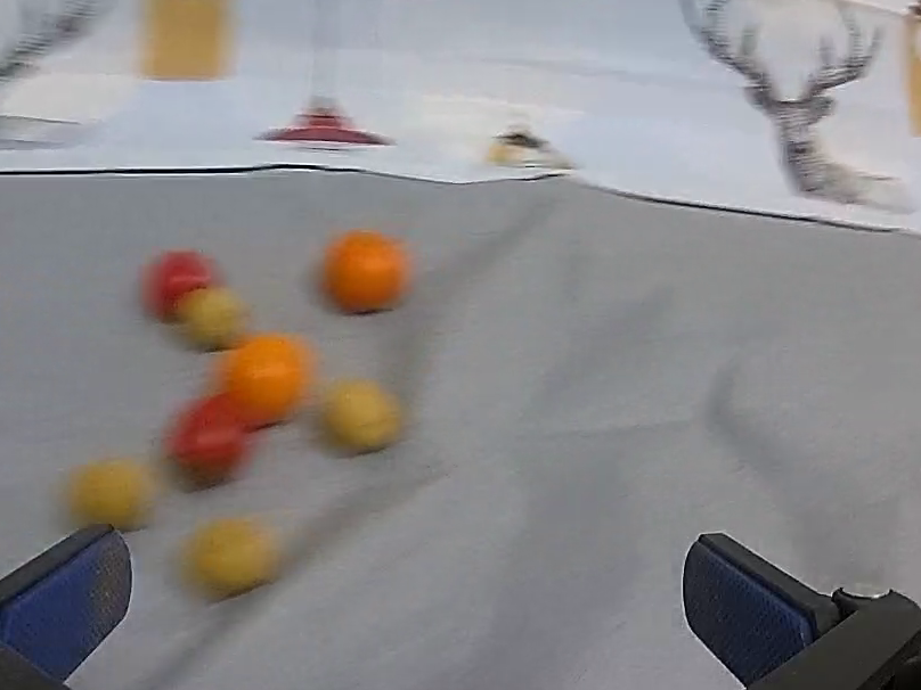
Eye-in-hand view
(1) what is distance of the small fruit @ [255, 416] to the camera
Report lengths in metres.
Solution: 0.320
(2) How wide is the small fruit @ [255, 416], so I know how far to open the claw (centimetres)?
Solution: 3.7
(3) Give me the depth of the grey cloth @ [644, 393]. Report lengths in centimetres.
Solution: 36.0
